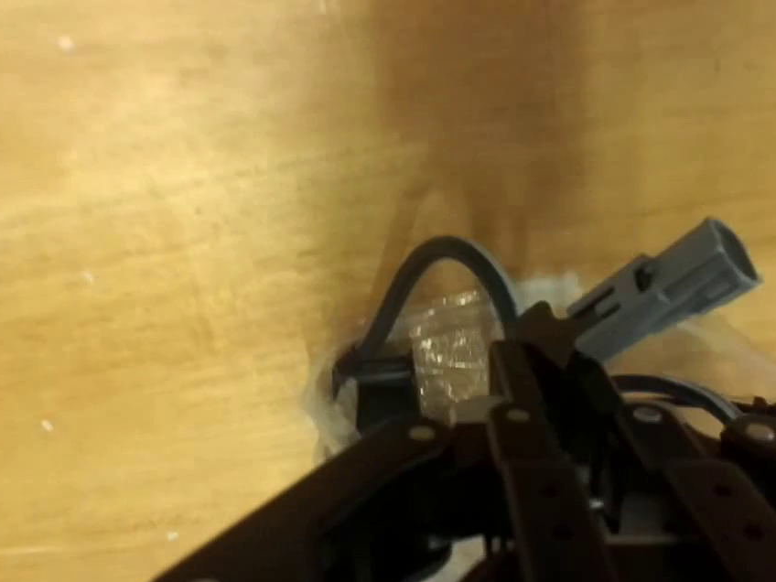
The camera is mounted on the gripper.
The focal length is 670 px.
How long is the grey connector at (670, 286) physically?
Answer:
about 4.2 cm
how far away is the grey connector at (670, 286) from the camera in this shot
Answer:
about 15.0 cm
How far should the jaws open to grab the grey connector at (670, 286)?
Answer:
about 1.8 cm
